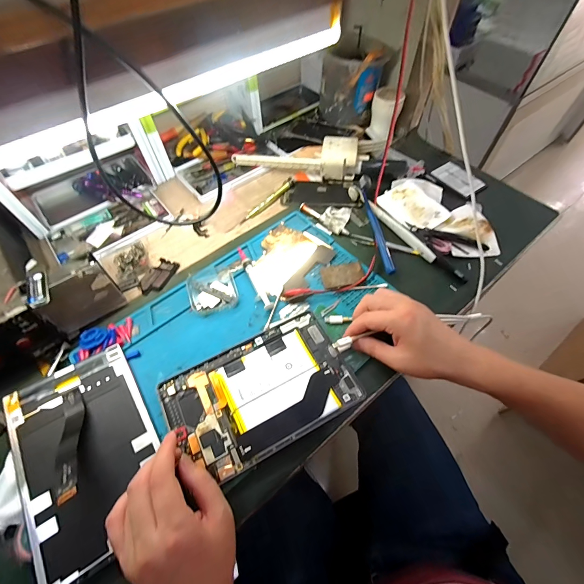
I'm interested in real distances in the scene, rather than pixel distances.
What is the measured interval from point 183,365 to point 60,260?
10.48 inches

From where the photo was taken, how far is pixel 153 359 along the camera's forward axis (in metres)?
0.381

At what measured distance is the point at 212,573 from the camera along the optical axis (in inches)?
9.65

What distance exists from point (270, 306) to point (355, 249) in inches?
6.41

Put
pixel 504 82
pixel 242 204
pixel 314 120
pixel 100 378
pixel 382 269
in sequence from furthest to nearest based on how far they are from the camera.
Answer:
pixel 504 82 → pixel 314 120 → pixel 242 204 → pixel 382 269 → pixel 100 378

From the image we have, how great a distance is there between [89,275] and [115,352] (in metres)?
0.103

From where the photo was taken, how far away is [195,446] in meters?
0.326

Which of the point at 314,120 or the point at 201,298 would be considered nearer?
the point at 201,298

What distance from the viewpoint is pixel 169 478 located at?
259 millimetres

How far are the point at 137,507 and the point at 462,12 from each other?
4.892 feet

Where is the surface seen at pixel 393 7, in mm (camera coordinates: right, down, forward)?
(180, -504, 549)

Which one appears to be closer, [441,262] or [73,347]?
[73,347]

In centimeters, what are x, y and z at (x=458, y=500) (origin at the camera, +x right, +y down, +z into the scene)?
(27.8, 34.9, 51.8)

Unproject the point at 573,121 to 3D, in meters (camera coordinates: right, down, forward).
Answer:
(1.668, -1.007, 1.835)

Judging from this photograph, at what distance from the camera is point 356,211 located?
1.697 ft

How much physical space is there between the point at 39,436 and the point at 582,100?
8.672 feet

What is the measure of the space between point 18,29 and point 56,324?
29.2cm

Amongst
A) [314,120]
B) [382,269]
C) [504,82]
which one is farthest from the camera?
[504,82]

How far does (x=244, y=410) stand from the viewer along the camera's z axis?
344 millimetres

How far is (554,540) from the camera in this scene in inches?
35.33

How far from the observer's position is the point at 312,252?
46.3 centimetres

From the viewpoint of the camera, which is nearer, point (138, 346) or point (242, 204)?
point (138, 346)

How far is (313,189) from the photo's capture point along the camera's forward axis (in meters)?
0.547
